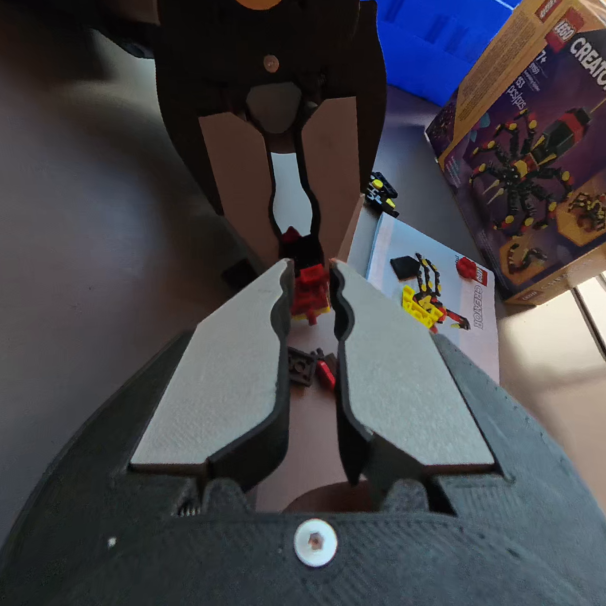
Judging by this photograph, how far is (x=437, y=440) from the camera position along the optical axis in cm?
6.8

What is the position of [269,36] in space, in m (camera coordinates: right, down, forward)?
(-0.012, -0.100, 0.133)

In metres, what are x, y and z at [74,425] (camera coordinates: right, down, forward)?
(-0.087, 0.047, 0.140)

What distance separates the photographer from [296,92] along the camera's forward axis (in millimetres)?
161

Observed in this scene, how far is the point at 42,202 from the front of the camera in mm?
178

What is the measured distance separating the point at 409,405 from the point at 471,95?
1.076 feet

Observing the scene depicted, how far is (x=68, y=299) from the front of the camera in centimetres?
16.1

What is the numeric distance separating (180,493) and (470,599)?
44mm

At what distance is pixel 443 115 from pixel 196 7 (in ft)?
0.908

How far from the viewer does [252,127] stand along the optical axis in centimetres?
14.8

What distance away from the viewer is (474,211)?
29.5cm

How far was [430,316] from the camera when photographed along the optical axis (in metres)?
0.228

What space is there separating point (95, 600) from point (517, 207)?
30.1 centimetres

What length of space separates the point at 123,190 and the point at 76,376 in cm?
10.4

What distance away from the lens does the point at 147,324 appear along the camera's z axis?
16.9cm

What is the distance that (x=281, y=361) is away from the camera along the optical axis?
8.6cm

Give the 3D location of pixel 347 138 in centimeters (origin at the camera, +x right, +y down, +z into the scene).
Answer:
(2.0, -7.1, 15.2)
